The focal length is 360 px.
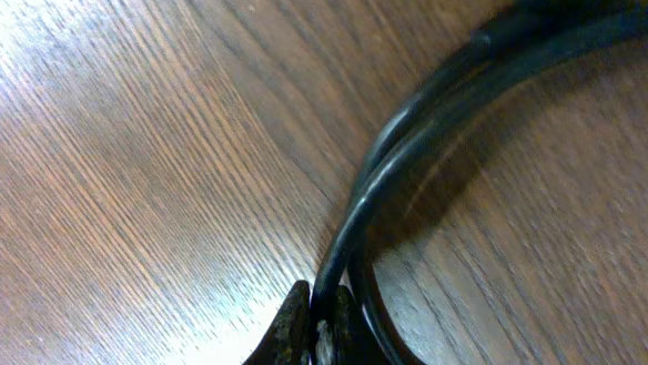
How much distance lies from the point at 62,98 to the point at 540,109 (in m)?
0.124

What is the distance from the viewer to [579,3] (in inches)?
2.69

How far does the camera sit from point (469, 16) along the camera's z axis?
7.5 centimetres

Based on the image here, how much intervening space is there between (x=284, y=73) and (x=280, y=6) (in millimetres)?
15

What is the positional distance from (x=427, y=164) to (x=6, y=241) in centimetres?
14.2

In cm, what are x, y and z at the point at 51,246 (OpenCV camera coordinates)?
(-9.1, 2.2, 12.0)

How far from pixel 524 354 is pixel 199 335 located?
0.325 feet

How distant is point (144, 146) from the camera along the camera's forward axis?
0.331 ft

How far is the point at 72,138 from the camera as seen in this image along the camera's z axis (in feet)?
0.343

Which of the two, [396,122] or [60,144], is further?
[60,144]

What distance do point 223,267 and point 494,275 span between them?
3.00 inches

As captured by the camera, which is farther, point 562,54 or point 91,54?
point 91,54

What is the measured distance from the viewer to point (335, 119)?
0.088 metres

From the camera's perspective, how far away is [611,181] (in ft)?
0.266

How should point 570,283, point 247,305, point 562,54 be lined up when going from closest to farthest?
1. point 562,54
2. point 570,283
3. point 247,305

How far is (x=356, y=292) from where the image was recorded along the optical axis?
96 mm

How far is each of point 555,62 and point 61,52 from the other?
0.121 m

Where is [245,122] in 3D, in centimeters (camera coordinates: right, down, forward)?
(-2.0, -1.5, 9.3)

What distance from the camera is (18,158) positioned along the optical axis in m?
0.111

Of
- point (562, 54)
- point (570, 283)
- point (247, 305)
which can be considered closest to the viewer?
point (562, 54)

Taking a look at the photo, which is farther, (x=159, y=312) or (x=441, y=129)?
(x=159, y=312)

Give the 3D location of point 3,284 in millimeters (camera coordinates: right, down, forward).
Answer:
(-116, 37, 131)

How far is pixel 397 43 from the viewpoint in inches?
3.15
